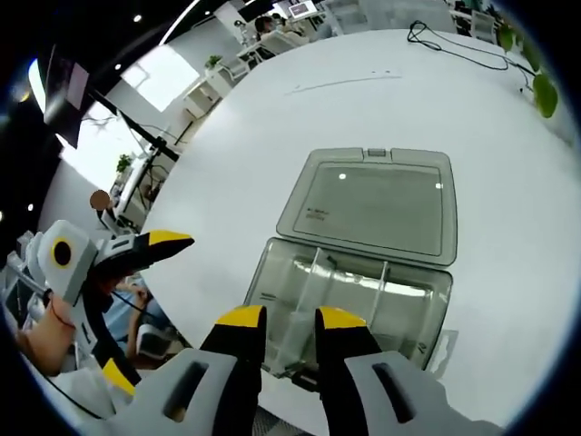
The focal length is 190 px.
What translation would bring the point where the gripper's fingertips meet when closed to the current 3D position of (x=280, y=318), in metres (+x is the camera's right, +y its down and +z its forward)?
(-0.015, 0.039, 0.058)

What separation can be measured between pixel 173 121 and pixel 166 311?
5.098 meters

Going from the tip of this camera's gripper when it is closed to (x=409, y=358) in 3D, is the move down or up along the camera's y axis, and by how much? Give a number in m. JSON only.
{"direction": "down", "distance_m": 0.053}

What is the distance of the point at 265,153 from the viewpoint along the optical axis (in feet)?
1.072

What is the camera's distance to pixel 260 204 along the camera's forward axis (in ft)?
0.898

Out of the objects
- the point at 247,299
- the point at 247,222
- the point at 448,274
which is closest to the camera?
the point at 448,274

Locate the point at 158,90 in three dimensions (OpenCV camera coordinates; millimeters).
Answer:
(-3307, -3281, 3052)

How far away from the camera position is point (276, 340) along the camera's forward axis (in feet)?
0.571

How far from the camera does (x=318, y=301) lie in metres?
0.172

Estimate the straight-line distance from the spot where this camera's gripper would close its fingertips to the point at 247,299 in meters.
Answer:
0.059

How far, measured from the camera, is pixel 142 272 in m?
0.410

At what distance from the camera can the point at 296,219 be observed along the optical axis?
19.0cm

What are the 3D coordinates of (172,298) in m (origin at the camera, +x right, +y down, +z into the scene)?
(-0.225, 0.144, 0.292)

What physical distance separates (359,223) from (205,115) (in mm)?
4815

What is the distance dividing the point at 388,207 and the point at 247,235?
18.3cm

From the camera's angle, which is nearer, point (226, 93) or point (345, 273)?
point (345, 273)

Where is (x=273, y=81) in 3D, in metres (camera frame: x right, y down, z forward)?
(-0.059, -0.475, 0.520)

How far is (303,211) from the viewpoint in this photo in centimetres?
19.4

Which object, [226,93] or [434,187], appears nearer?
[434,187]

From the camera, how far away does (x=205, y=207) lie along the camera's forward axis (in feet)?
1.149

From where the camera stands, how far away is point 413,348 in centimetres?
11.1

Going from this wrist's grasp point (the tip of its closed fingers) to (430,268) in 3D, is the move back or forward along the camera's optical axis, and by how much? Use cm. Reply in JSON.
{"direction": "back", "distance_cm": 2.2}

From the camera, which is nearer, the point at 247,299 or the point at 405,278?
the point at 405,278

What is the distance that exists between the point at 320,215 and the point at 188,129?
5186 millimetres

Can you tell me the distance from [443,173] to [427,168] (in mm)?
19

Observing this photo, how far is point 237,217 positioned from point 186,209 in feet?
0.631

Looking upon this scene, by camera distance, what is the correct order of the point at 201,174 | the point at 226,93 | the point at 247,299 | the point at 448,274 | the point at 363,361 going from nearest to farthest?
the point at 363,361 < the point at 448,274 < the point at 247,299 < the point at 201,174 < the point at 226,93
